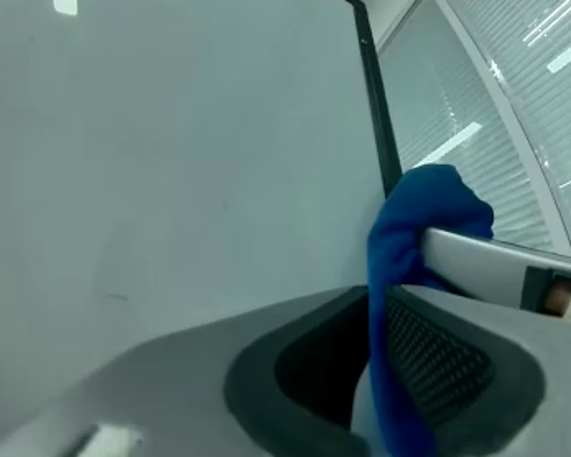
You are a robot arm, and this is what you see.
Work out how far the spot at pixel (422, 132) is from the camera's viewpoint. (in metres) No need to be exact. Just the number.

0.64

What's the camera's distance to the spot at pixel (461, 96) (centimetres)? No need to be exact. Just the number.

48

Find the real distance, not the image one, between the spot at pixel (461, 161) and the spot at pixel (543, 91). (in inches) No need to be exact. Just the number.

11

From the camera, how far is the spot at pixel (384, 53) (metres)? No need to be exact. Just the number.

0.78

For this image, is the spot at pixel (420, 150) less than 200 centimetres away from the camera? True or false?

true

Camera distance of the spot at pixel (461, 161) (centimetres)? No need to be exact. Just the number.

52

